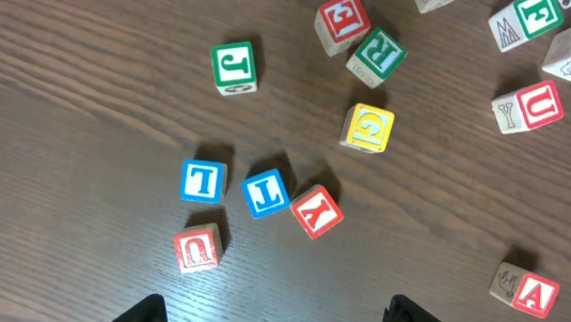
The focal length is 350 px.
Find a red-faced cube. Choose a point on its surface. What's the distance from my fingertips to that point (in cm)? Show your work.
Where the fingertips would meet: at (270, 315), depth: about 9.5 cm
Red-faced cube: at (317, 212), depth: about 26.2 cm
Ahead = object depth - fingertip depth = 26.2 - 9.5 = 16.7 cm
Right of the fingertips: about 3.4 cm
Down from the fingertips: about -1.9 cm
Straight-line distance = sqrt(ahead^2 + right^2 + down^2) = sqrt(16.7^2 + 3.4^2 + (-1.9)^2) = 17.1 cm
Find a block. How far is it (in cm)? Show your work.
Location: (232, 55)
Opposite edges: (214, 71), (254, 65)
Span in pixels = sqrt((254 - 214)^2 + (71 - 65)^2) = 40 px
Physical span: about 3.0 cm
Distance = focal length * physical span / span in pixels = 350 * 3.0 / 40 = 26.2 cm
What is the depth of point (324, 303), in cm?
29.8
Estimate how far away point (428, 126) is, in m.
0.287
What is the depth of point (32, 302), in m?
0.298
